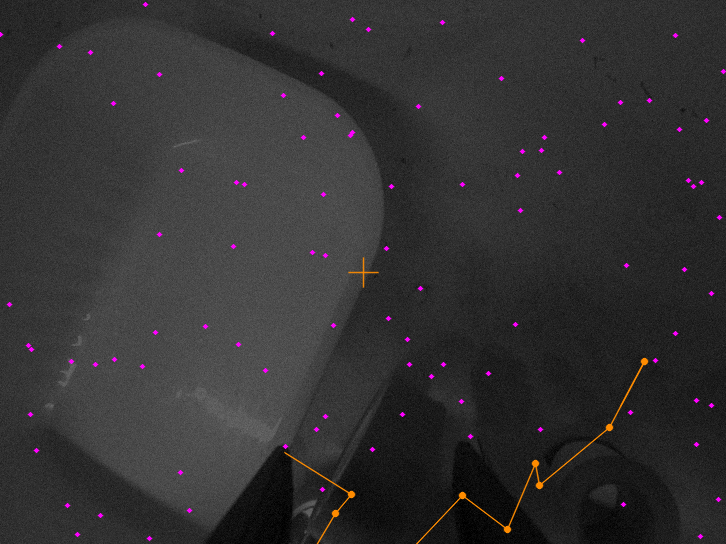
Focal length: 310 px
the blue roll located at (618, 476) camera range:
14 cm
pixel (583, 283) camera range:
17 cm
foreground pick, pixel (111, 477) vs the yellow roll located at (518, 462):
the yellow roll located at (518, 462)
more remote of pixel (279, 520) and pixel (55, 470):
pixel (55, 470)
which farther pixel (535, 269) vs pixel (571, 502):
pixel (535, 269)
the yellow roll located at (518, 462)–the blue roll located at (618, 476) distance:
6 cm
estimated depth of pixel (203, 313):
18 cm
